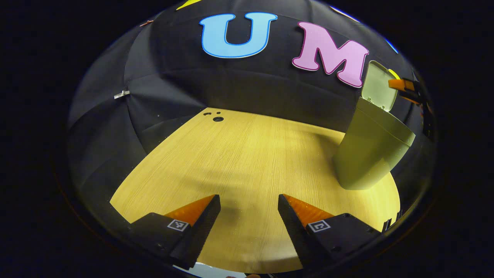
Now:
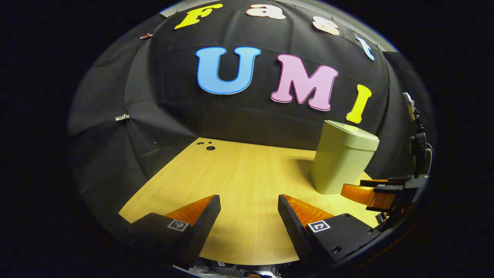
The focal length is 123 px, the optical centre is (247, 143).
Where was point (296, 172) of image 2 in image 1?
[317, 154]
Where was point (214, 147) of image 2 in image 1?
[222, 118]
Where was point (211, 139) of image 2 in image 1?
[220, 109]
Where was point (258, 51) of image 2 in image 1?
[274, 17]
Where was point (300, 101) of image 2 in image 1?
[328, 71]
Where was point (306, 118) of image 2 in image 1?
[334, 92]
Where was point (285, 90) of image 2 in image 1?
[310, 57]
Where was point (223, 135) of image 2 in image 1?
[234, 105]
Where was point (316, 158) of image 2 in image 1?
[343, 143]
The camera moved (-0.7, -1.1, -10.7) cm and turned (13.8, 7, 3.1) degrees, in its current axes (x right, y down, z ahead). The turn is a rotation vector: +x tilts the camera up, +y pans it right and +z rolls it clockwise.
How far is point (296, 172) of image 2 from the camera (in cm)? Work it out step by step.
Match in image 1: (317, 154)
Lens distortion: too large to triangulate
Estimated depth ≈ 53.9 cm
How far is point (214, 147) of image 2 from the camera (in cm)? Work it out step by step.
Match in image 1: (222, 118)
Lens distortion: small
Corrected for the turn = (222, 118) rotated by (-13.8, -7, -3.1) degrees = (206, 149)
Disparity in x = 206 - 214 = -8 px, too small to triangulate
Estimated depth ≈ 71.1 cm
